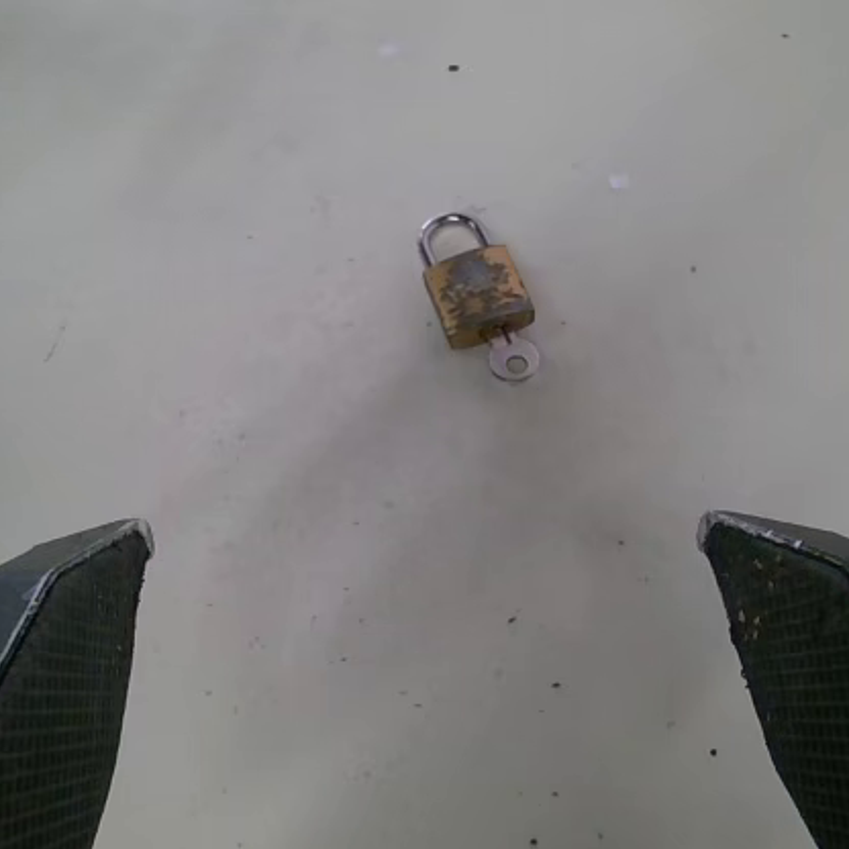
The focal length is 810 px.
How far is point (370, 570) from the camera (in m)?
0.182
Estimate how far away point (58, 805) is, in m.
0.070
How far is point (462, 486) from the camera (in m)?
0.187
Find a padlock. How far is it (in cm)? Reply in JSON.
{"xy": [478, 292], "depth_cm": 20.1}
